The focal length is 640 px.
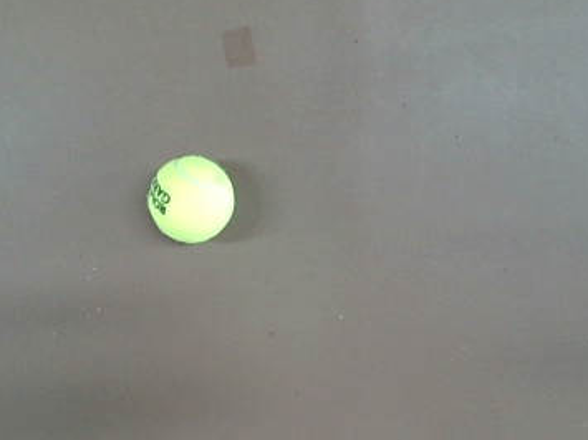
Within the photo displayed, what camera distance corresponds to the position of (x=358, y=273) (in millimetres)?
553

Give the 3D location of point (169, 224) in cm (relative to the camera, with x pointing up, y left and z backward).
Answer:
(-0.4, 9.6, -49.1)

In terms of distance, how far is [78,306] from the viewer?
0.550m

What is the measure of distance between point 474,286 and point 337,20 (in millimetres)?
249

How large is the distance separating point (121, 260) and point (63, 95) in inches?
5.73

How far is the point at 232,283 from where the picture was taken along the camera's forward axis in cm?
55.1

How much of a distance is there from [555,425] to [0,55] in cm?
57.4

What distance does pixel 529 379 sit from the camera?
563mm

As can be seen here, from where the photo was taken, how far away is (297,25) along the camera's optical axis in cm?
53.5

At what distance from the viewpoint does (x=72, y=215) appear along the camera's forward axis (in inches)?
21.41

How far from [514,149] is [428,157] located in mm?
71

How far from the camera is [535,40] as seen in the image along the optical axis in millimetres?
541

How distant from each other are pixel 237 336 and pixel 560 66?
1.137 feet

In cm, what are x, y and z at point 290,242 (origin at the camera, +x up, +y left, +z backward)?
(-2.0, 0.3, -54.9)

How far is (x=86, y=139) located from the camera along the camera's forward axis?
539 millimetres

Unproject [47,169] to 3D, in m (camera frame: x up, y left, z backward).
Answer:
(0.043, 0.210, -0.540)

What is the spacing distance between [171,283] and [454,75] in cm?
29.1

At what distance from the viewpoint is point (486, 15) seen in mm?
539
